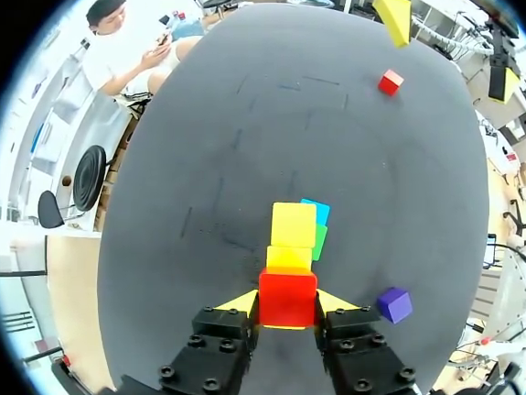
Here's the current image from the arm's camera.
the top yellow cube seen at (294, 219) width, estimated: 3.0 cm
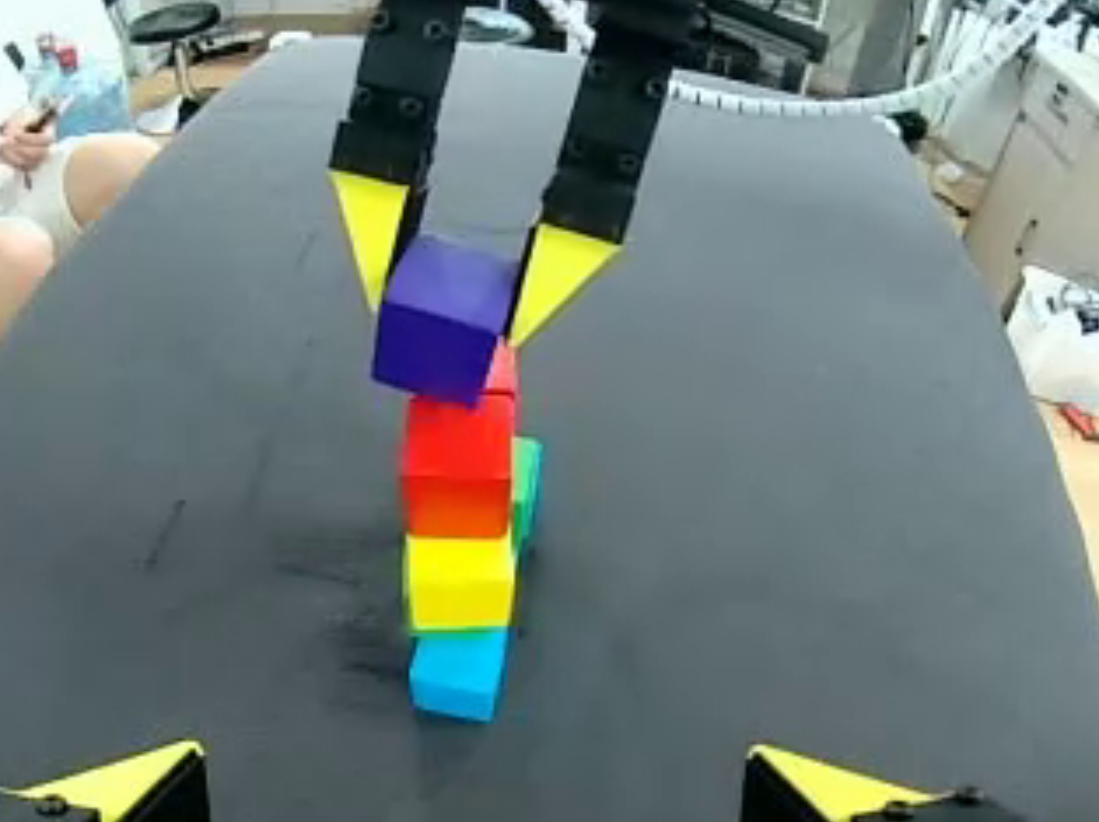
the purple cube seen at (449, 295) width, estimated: 3.0 cm
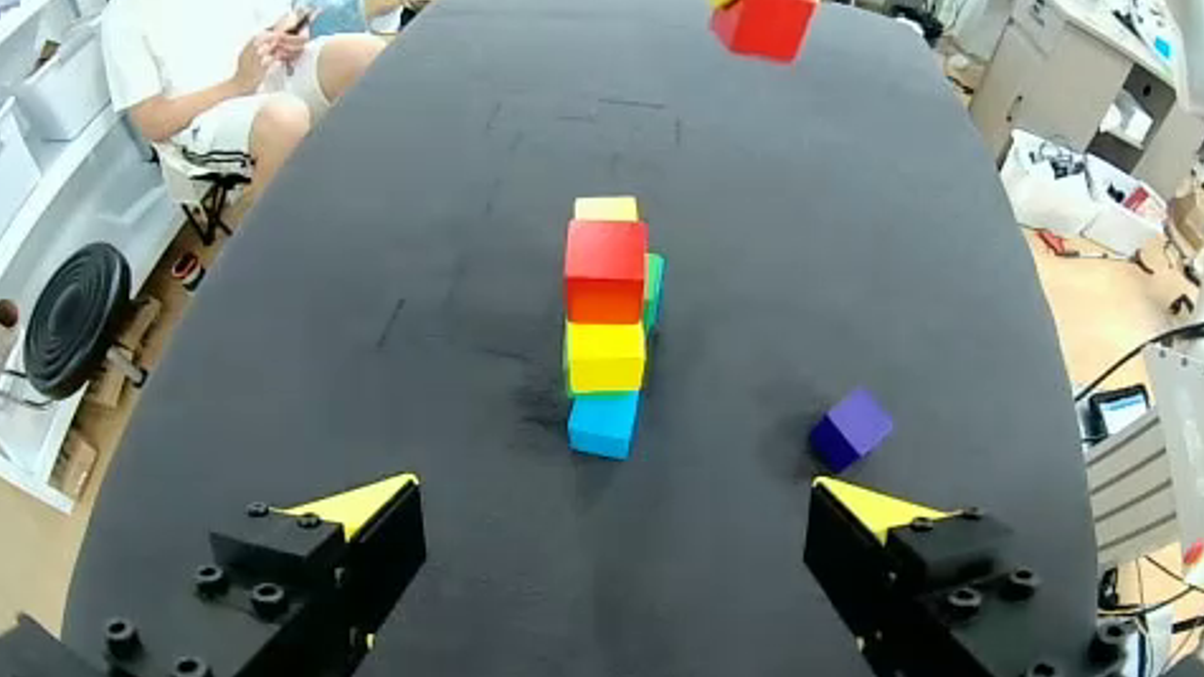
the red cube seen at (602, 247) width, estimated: 2.8 cm
